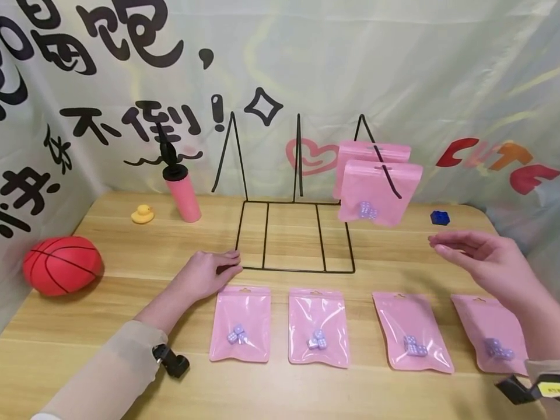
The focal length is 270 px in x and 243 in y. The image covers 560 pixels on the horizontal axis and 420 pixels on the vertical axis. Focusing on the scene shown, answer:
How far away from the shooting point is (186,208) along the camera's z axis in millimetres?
624

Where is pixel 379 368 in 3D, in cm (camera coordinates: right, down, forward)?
(16.1, 28.5, 45.4)

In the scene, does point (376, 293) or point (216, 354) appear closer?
point (216, 354)

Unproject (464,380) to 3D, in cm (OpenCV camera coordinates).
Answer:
(28.8, 29.6, 44.4)

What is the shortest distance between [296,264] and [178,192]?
1.005 feet

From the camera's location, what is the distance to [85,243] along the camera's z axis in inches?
19.87

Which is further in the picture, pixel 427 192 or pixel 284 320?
pixel 427 192

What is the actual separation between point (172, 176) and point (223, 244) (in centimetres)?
19.9

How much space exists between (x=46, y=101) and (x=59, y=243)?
296 millimetres

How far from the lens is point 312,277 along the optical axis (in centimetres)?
56.9

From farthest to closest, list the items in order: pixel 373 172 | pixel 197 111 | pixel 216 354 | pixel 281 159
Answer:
pixel 281 159, pixel 197 111, pixel 216 354, pixel 373 172

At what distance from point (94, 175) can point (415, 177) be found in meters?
0.708

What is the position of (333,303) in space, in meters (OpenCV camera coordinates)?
(0.100, 0.195, 0.522)

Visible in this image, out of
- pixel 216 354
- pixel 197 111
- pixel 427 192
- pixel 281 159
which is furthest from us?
pixel 427 192

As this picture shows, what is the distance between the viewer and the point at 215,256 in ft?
1.699

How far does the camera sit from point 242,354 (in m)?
0.455

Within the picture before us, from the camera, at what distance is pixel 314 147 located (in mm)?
562

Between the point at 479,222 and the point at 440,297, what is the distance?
261 mm

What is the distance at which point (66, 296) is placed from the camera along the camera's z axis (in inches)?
20.29

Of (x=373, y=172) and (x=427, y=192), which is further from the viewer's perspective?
(x=427, y=192)

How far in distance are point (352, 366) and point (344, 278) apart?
0.173 m

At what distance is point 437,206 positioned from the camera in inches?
27.82

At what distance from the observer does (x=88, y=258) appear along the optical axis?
1.615 feet
